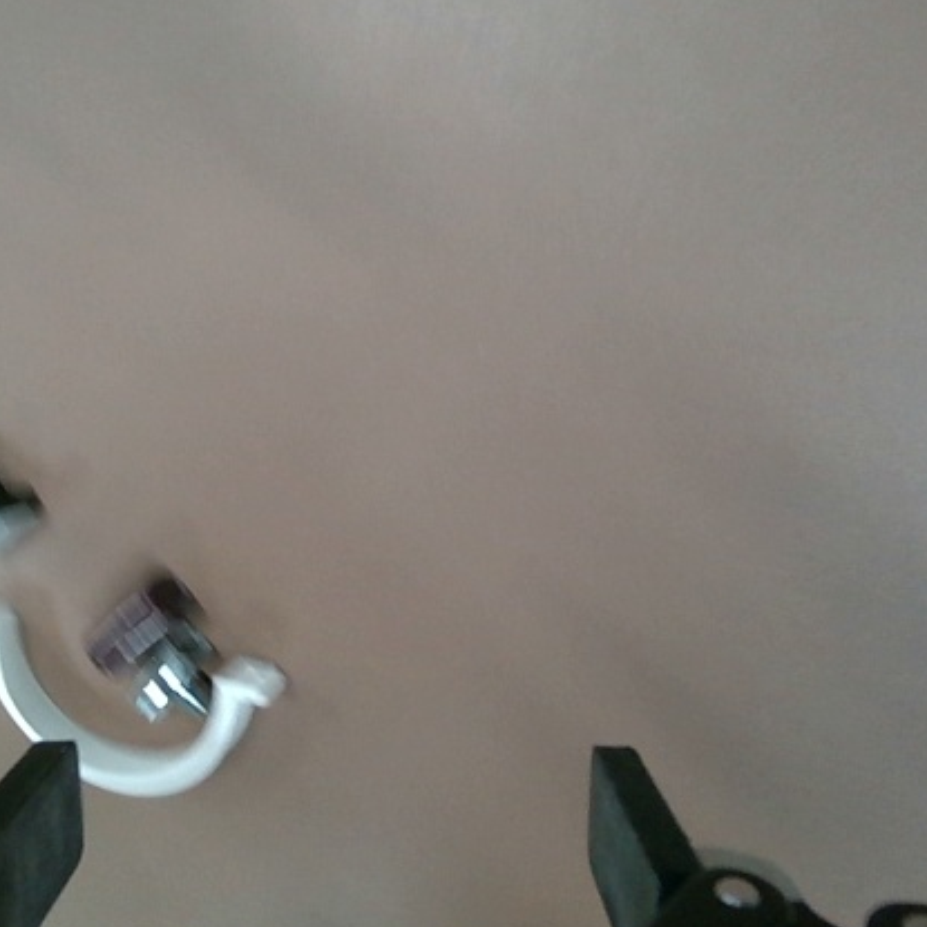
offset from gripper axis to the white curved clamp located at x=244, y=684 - 6.6 centimeters to the left, then 7.8 centimeters down
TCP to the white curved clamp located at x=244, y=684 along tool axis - 28.5 centimeters
